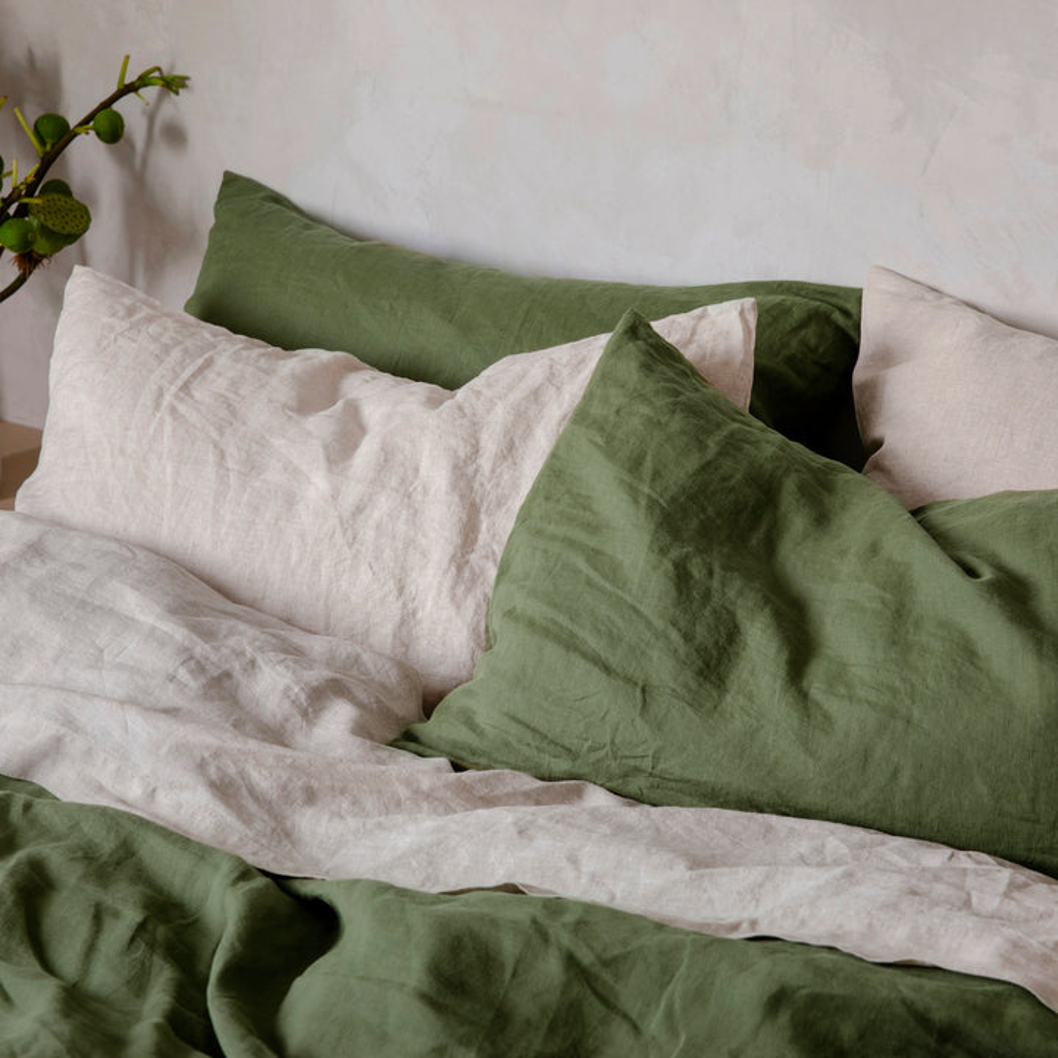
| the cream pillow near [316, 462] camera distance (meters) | 1.93 |
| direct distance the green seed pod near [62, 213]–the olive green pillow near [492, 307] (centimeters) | 59 |
